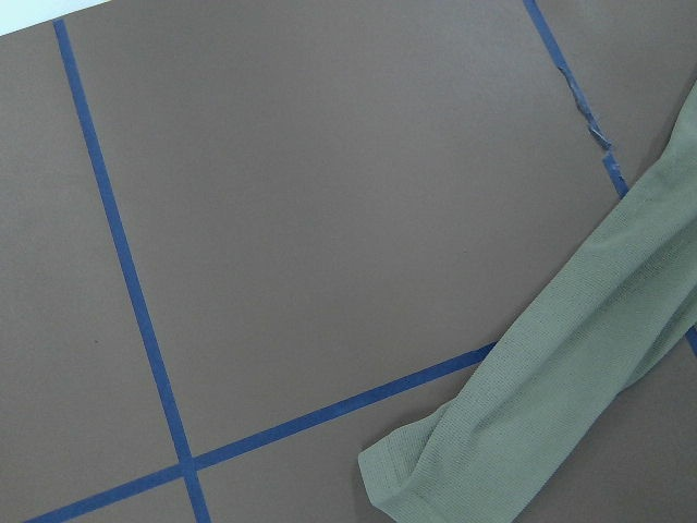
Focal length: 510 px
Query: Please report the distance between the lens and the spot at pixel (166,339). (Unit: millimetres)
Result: Seen from the camera, the spot at pixel (166,339) lies at a depth of 390 mm.
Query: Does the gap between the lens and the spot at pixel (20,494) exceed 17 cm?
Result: yes
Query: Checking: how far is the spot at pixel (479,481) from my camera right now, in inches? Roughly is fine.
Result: Measured from the camera, the spot at pixel (479,481) is 14 in away.
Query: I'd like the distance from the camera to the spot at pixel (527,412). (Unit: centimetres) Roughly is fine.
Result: The distance from the camera to the spot at pixel (527,412) is 38 cm.
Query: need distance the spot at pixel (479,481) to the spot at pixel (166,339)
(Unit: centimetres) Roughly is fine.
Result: The distance of the spot at pixel (479,481) from the spot at pixel (166,339) is about 26 cm.
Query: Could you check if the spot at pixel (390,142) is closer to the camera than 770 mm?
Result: yes
